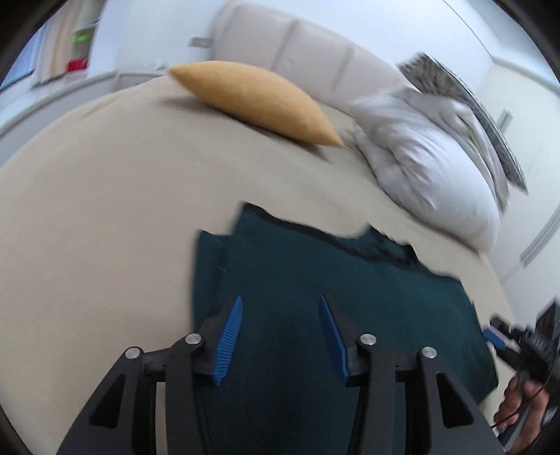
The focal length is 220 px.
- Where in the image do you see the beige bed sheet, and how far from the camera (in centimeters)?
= (x=104, y=209), 15.5 cm
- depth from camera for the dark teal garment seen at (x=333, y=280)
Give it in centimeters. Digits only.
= 21.0
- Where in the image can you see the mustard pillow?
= (x=259, y=102)
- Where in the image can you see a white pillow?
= (x=430, y=168)
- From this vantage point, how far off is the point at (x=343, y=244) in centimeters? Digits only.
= 25.6
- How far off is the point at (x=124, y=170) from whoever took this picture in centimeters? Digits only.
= 19.7
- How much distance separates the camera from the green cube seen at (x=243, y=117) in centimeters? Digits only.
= Not found
